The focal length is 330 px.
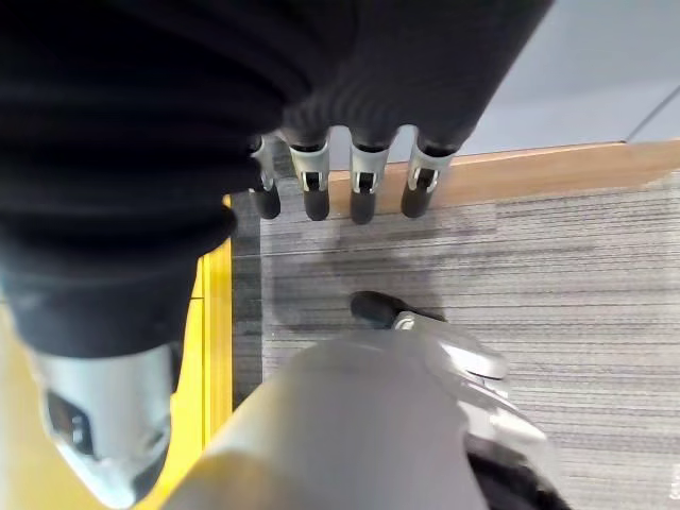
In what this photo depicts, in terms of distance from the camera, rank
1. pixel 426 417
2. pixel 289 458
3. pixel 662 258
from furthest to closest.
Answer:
pixel 662 258, pixel 426 417, pixel 289 458

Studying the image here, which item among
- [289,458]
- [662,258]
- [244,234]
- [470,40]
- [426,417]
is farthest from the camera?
[244,234]

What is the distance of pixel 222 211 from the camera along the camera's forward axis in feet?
0.231

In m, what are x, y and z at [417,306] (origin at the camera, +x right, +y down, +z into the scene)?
(0.168, 0.064, 0.609)

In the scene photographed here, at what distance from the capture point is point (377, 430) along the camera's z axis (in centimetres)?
9.6

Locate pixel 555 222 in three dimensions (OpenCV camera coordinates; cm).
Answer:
(36.7, -7.8, 53.7)

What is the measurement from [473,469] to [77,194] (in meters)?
0.138

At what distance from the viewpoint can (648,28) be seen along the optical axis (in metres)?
0.194

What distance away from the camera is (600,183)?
488 millimetres

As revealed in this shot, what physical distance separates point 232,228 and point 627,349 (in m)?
0.657

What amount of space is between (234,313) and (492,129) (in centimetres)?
58.2

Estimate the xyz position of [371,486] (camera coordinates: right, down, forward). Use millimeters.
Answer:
(11, 53, 83)

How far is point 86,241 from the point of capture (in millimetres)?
49

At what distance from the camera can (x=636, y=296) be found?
504mm

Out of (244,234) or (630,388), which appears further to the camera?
(244,234)

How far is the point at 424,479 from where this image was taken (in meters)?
0.089

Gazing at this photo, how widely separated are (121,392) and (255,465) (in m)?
0.036

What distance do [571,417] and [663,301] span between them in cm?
22.1

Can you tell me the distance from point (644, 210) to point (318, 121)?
0.636 metres

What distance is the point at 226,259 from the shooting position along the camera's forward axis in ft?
1.718

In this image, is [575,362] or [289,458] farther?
[575,362]

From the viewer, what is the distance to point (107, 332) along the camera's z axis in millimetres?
62

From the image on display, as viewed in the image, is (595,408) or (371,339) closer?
(371,339)
